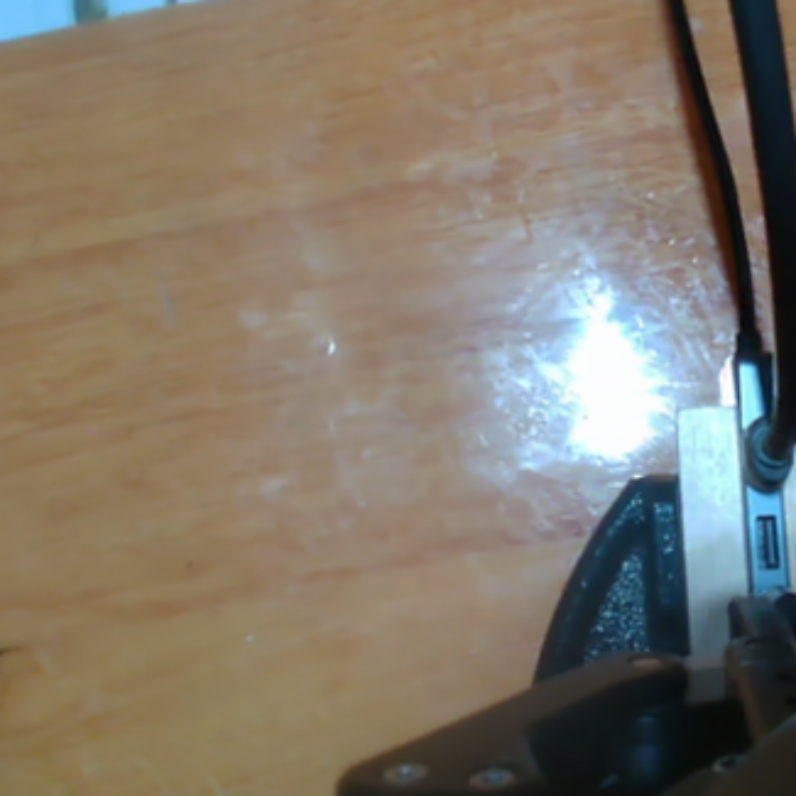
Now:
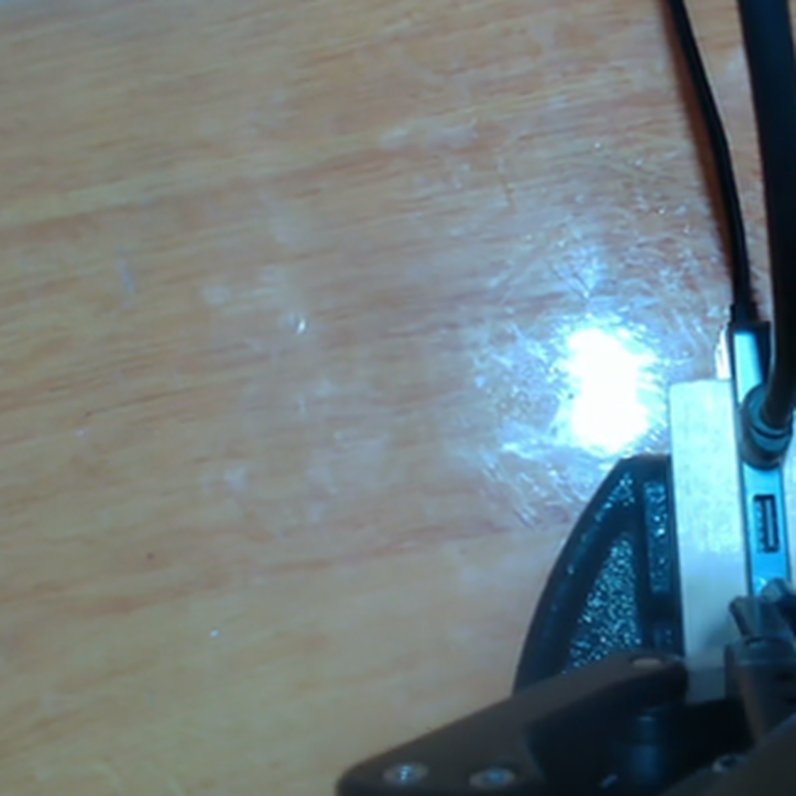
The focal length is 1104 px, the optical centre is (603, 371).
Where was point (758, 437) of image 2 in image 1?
[760, 467]
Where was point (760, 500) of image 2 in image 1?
[762, 520]
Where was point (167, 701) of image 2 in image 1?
[206, 701]
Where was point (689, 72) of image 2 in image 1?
[698, 109]
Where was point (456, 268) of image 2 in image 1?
[477, 294]
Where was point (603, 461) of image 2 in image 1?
[615, 479]
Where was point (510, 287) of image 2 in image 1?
[528, 313]
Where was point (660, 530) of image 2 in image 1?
[668, 548]
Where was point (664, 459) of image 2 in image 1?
[673, 479]
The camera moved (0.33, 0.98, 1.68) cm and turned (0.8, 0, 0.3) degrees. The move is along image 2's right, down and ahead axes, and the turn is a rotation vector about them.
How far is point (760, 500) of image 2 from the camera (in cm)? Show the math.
Match in image 1: (762, 520)
Lens distortion: small
Corrected for the turn = (762, 520) rotated by (-0.8, 0, -0.3) degrees = (763, 535)
Shift in y = 535 - 500 = 35 px
Pixels from centre = 535 - 371 = 164 px
Depth = (focal length × move down - pixels from centre × move ahead) / shift = (1104 × 0.98 - 164 × 1.68) / 35 = (1081.92 - 275.52) / 35 = 806.4 / 35 = 23.0 cm
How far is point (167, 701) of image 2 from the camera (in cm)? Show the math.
Match in image 1: (206, 701)
Lens distortion: small
Corrected for the turn = (206, 701) rotated by (-0.8, 0, -0.3) degrees = (206, 720)
Shift in x = 206 - 167 = 39 px
Pixels from centre = 206 - 603 = -397 px
Depth = (focal length × move right - pixels from centre × move ahead) / shift = (1104 × 0.33 - (-397) × 1.68) / 39 = (364.32 - (-666.96)) / 39 = 1031.28 / 39 = 26.4 cm
